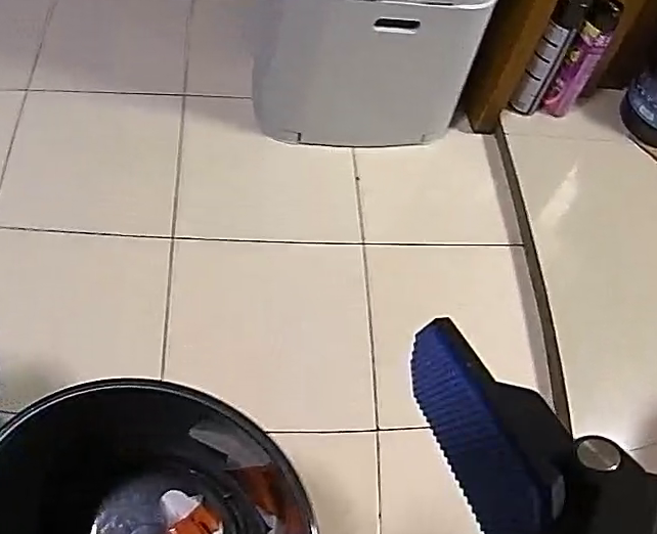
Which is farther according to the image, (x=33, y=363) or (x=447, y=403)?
(x=33, y=363)

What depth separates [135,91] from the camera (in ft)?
3.535

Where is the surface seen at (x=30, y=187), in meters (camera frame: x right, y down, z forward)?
(-0.487, -0.122, 0.946)

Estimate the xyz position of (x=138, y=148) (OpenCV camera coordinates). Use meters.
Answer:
(-0.320, -0.198, 1.019)

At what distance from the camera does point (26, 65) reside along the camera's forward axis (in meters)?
1.063

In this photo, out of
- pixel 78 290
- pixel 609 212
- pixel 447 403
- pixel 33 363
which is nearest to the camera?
pixel 447 403

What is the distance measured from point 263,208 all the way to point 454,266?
0.328 meters

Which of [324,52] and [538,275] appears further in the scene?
[538,275]

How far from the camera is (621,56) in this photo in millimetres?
1165

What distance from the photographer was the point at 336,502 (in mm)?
817

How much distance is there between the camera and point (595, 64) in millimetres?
1054

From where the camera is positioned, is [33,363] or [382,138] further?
[382,138]

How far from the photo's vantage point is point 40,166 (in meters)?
0.967

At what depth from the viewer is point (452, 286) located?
1003 mm

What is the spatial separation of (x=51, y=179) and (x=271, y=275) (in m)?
0.399

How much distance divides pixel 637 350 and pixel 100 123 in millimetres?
1006

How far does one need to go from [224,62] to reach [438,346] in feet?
3.717

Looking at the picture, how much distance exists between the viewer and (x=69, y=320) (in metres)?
0.859

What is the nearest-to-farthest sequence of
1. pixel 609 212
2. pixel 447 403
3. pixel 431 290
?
pixel 447 403 < pixel 431 290 < pixel 609 212

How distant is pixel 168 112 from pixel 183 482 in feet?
2.324

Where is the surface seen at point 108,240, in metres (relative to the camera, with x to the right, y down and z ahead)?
(-0.337, -0.036, 0.931)

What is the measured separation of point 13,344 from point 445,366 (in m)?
0.859

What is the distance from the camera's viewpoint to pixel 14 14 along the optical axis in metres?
1.119
